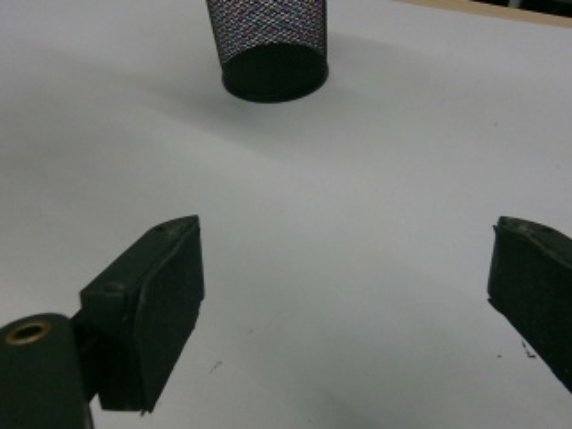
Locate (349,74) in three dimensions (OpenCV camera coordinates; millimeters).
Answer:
(50, -109, 299)

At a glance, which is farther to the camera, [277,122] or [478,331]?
[277,122]

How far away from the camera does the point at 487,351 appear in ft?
0.49

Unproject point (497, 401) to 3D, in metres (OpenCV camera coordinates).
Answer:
(0.078, 0.069, 0.137)

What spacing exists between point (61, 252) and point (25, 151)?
0.10m

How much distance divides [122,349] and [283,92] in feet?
0.79

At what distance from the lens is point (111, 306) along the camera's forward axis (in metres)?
0.06

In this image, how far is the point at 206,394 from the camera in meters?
0.15

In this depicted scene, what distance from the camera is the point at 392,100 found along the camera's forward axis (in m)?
0.27

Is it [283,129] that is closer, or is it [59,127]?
[283,129]

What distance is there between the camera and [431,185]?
0.698 ft

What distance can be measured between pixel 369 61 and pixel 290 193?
0.16 metres

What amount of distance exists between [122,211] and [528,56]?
318mm

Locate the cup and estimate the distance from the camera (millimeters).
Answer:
[272,45], 253 millimeters

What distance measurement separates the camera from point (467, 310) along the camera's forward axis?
161mm

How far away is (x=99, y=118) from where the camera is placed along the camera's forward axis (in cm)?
28.6

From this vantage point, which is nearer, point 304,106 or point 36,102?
point 304,106

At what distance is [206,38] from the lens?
14.29 inches
